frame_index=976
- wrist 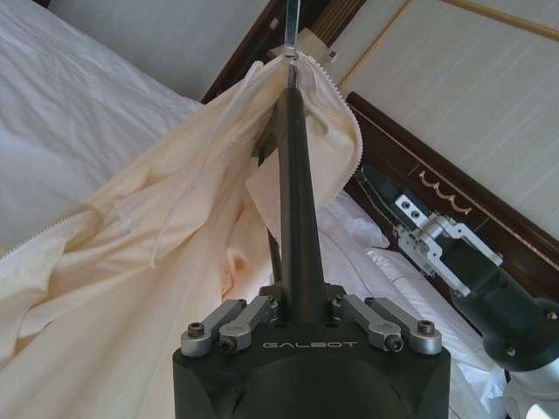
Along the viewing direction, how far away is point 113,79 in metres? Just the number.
1.18
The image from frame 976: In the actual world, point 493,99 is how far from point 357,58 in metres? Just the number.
1.03
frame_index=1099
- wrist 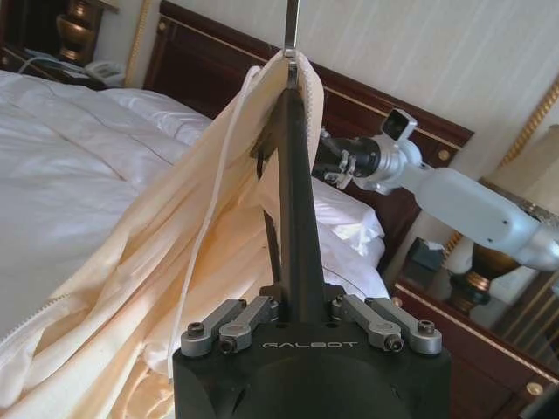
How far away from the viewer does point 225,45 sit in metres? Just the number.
1.99
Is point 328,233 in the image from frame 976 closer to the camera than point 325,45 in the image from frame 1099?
Yes
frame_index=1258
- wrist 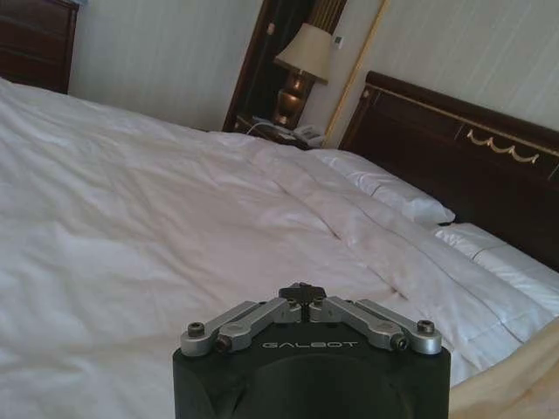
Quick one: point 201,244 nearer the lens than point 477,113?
Yes
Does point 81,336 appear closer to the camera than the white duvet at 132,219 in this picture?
Yes
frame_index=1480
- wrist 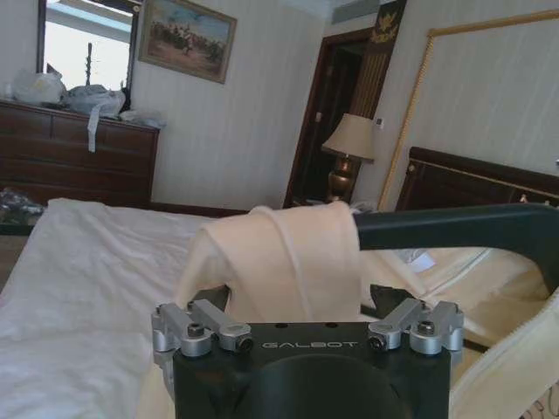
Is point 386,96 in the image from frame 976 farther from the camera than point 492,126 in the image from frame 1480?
Yes
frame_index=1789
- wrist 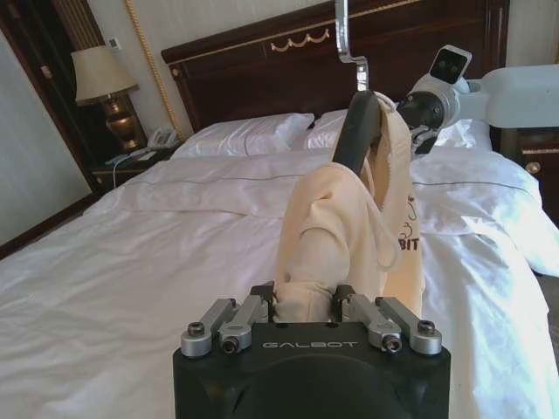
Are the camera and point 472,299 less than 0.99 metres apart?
Yes
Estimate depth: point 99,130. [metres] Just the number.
3.42
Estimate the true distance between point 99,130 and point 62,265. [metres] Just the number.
2.62
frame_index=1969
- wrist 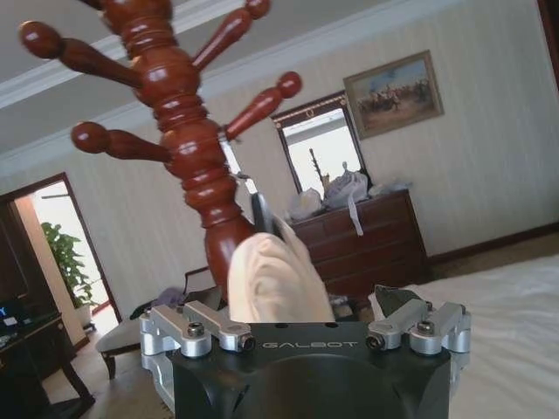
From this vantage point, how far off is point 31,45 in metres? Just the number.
0.28
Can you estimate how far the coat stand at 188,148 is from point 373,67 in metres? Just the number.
3.26
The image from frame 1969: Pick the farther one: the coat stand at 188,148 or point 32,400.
point 32,400
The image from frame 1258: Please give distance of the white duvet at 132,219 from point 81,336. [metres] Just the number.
0.31
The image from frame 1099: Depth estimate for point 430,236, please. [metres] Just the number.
1.71
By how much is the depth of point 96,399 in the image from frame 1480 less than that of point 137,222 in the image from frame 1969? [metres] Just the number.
3.10
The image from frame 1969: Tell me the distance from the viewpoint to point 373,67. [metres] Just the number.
3.22
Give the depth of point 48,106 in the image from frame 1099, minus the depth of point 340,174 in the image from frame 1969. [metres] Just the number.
-2.10
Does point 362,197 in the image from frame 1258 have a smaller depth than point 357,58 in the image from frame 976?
Yes
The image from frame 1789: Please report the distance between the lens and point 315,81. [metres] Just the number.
1.94
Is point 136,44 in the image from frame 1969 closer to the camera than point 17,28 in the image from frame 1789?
Yes
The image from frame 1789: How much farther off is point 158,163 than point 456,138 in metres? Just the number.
0.68
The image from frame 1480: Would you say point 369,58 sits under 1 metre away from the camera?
No
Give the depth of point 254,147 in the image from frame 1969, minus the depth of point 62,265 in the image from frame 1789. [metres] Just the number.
2.19
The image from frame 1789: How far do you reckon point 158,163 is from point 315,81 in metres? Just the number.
1.02
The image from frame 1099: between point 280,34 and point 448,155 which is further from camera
point 280,34
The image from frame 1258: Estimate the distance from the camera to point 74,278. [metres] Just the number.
0.52
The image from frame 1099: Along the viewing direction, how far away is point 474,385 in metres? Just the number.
1.26
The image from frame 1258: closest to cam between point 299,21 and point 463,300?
point 463,300
